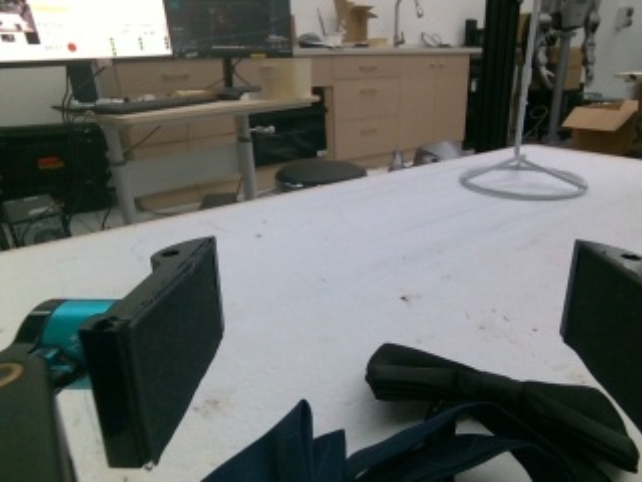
Can you tell how far the surface at 73,195 is from the camera? Roughly is fine.
2471 mm.
how far away is the surface at 374,211 from the camera in this shot
Roughly is fine.
I'd say 414 mm.
Which one is less deep in the scene, the surface at 31,135 or the surface at 73,438?
The surface at 73,438 is closer to the camera.
Given the surface at 7,246 and the surface at 508,177, return the one farther from the camera.
That's the surface at 7,246.
What's the length of the vector from the surface at 73,195 to the surface at 374,211? Roughly is fine.
Straight line: 2502 mm.
